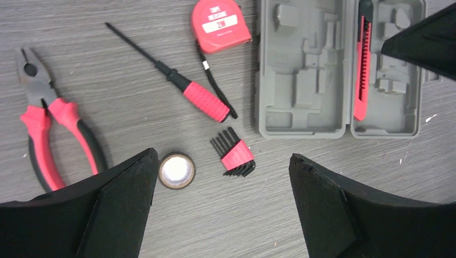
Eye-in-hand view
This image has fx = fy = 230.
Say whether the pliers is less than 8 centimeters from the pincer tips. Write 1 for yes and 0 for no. 0
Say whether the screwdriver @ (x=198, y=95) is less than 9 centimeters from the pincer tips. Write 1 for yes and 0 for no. 0
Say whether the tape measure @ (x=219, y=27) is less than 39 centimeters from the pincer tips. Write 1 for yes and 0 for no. 1
